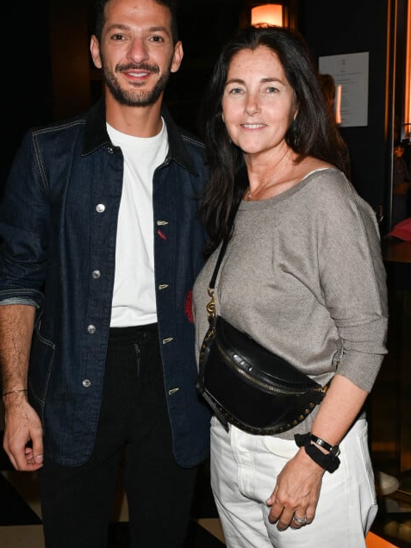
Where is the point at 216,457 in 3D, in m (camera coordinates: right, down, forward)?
(0.02, 0.40, 1.38)

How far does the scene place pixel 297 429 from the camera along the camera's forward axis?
124cm

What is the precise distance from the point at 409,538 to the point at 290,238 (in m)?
1.70

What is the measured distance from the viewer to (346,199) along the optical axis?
3.80ft

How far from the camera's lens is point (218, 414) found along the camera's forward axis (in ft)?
4.37

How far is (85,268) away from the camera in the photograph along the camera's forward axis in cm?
142

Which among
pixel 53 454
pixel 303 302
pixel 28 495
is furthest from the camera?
pixel 28 495

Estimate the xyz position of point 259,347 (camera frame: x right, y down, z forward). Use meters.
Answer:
(0.11, 0.15, 1.24)

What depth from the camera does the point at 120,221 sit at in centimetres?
146

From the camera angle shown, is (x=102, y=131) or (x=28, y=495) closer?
(x=102, y=131)

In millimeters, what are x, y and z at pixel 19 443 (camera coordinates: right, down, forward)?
(-423, 384, 1414)

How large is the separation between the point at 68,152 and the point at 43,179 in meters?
0.09

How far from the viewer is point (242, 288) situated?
1.25m

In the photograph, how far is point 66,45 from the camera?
14.3ft

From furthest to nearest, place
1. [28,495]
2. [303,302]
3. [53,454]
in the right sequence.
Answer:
[28,495] > [53,454] > [303,302]

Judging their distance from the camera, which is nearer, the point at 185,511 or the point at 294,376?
the point at 294,376

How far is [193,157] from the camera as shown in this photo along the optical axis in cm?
159

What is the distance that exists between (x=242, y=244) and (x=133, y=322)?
1.17ft

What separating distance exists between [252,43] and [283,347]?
631mm

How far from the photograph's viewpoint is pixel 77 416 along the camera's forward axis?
1.41 metres

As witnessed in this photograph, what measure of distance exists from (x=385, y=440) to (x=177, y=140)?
152 cm

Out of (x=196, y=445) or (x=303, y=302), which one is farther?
(x=196, y=445)

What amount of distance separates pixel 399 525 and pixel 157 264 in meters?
1.61
